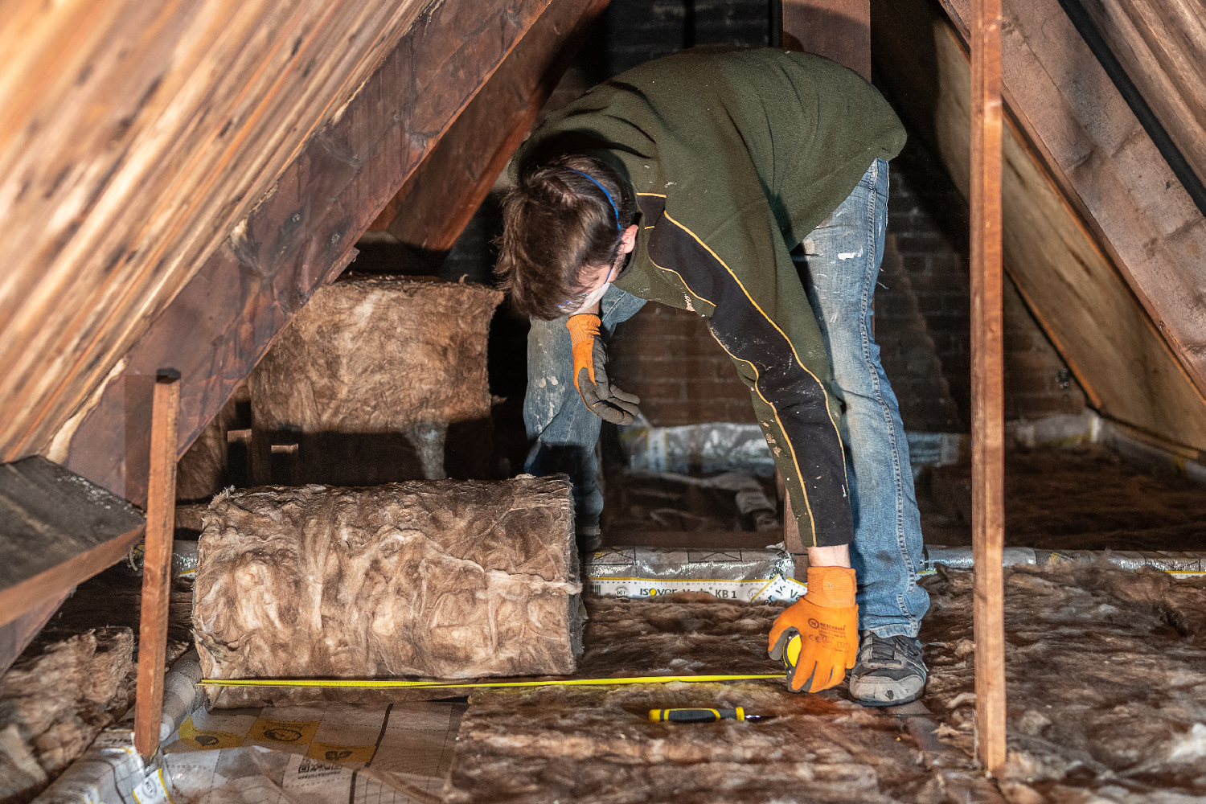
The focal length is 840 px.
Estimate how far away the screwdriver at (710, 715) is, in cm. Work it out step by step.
Edge pixels: (648, 718), (769, 716)
True size across the view ≈ 20.4 cm
Apparent size = √((769 - 648)² + (718 - 716)²) = 121 px
Distance from the camera = focal length · true size / apparent size = 840 · 20.4 / 121 = 141.6 cm
